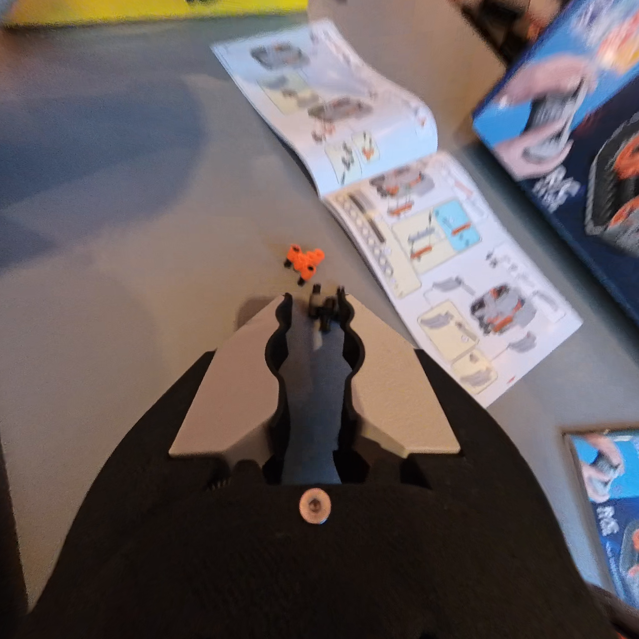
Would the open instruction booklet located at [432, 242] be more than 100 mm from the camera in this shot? yes
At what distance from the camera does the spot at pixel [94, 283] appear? 162 mm
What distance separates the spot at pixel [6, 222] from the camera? 165 mm
